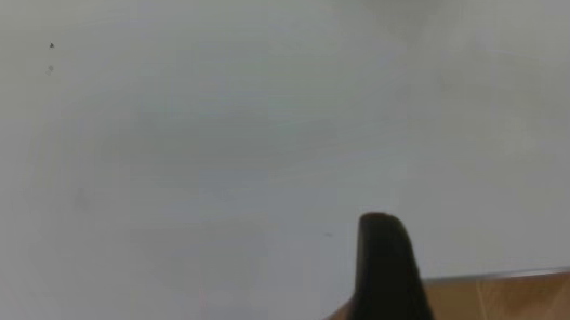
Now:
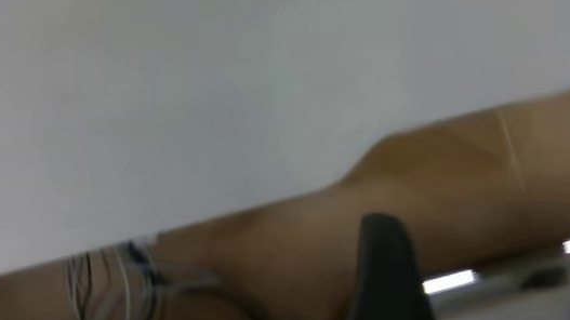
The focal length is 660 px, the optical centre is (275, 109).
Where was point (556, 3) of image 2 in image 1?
[545, 189]
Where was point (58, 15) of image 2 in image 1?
[95, 124]
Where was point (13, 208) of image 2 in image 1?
[5, 294]
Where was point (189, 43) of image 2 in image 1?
[206, 167]
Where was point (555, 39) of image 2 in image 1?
[542, 221]
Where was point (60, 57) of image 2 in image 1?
[86, 161]
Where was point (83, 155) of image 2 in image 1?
[85, 253]
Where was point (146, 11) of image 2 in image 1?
[173, 133]
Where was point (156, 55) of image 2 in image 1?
[174, 173]
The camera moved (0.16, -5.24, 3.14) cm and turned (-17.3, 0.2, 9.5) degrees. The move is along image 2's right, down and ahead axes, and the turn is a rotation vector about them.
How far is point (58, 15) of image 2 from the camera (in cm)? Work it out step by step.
Same point in image 1: (95, 124)
Lens distortion: small
Without the rotation = (95, 124) rotated by (17.3, -0.2, -9.5) degrees = (75, -48)
Shift in y = -48 - 15 = -63 px
Pixels from centre = -48 - 109 = -157 px
Depth = (focal length * move down - pixels from centre * move ahead) / shift = (660 * (-5.24) - (-157) * 3.14) / (-63) = (-3458.4 - (-492.98)) / (-63) = -2965.42 / (-63) = 47.1 cm
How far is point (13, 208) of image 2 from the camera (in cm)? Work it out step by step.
Same point in image 1: (5, 294)
Lens distortion: small
Without the rotation = (5, 294) rotated by (17.3, -0.2, -9.5) degrees = (31, 131)
Shift in y = 131 - 208 = -77 px
Pixels from centre = 131 - 109 = 22 px
Depth = (focal length * move down - pixels from centre * move ahead) / shift = (660 * (-5.24) - 22 * 3.14) / (-77) = (-3458.4 - 69.08) / (-77) = -3527.48 / (-77) = 45.8 cm
